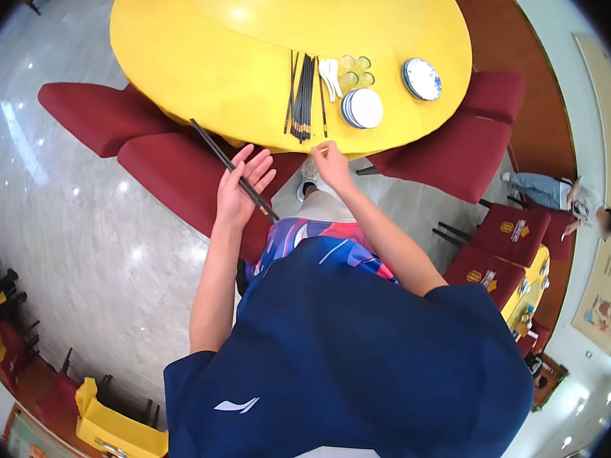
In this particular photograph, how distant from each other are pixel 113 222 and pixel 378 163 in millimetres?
1658

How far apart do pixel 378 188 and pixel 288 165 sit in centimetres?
81.9

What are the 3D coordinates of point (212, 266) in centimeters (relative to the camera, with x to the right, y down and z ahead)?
(-16.8, 6.8, 39.8)

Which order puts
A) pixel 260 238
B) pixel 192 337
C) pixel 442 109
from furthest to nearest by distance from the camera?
pixel 442 109 → pixel 260 238 → pixel 192 337

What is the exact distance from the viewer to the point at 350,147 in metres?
0.67

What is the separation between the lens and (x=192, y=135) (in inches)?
20.38

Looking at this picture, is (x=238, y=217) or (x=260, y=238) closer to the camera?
(x=238, y=217)

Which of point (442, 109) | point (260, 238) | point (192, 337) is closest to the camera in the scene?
point (192, 337)

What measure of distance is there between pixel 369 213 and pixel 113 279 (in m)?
1.77

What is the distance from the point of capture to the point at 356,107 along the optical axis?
0.55 metres

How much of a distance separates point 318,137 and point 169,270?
128.2cm

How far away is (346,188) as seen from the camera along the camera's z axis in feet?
1.56

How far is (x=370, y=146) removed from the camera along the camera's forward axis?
697 millimetres

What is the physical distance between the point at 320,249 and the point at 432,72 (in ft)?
2.58

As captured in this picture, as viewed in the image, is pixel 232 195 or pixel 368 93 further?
pixel 368 93

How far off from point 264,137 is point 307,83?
209mm

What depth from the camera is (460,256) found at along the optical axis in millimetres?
1500

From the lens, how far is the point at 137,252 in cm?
127.0

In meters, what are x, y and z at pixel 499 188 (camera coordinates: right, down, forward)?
(2.151, -0.464, 1.909)

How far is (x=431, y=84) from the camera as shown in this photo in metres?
0.63

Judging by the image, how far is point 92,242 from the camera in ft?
3.81

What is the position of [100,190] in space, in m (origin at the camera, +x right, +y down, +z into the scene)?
(-1.354, -0.267, 1.091)
